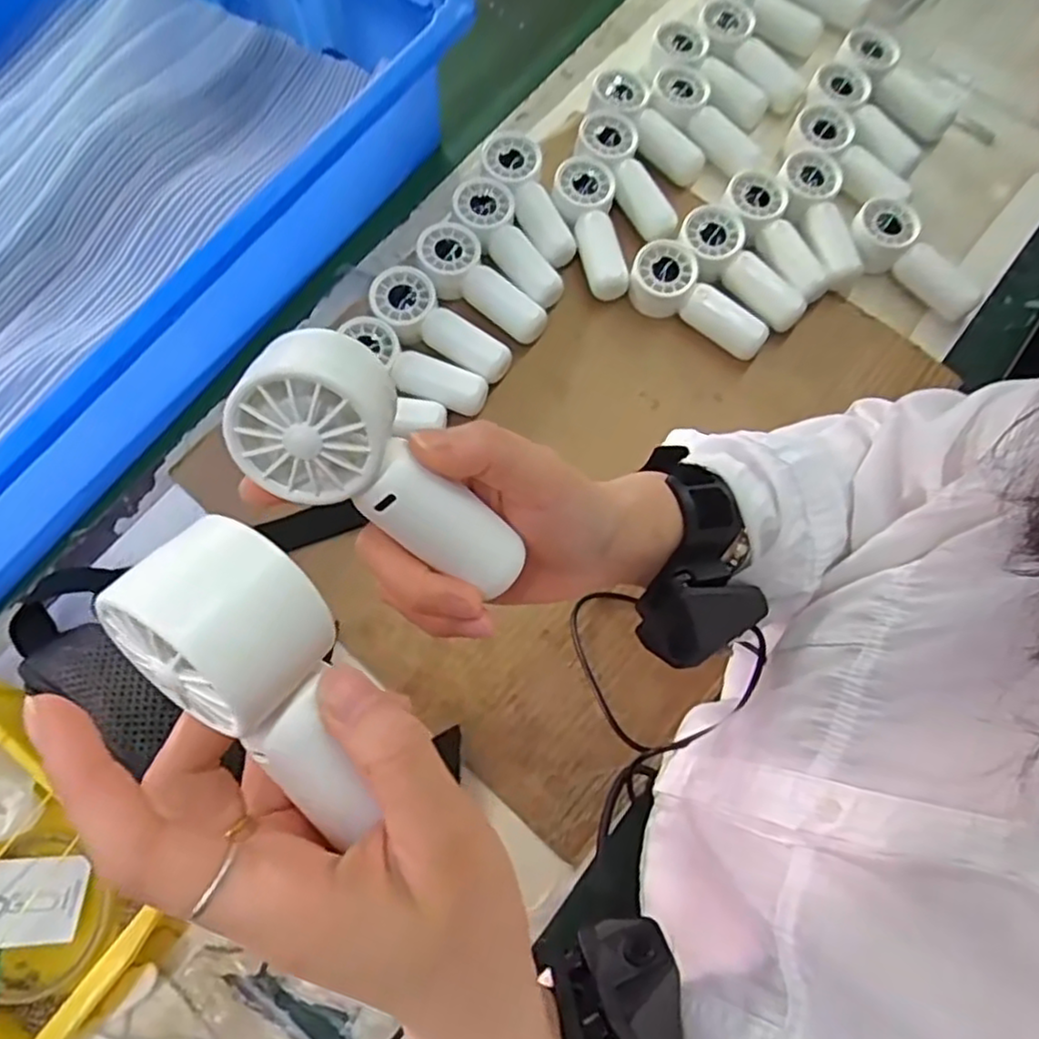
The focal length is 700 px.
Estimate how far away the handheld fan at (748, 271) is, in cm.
52.9
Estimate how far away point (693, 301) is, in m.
0.506
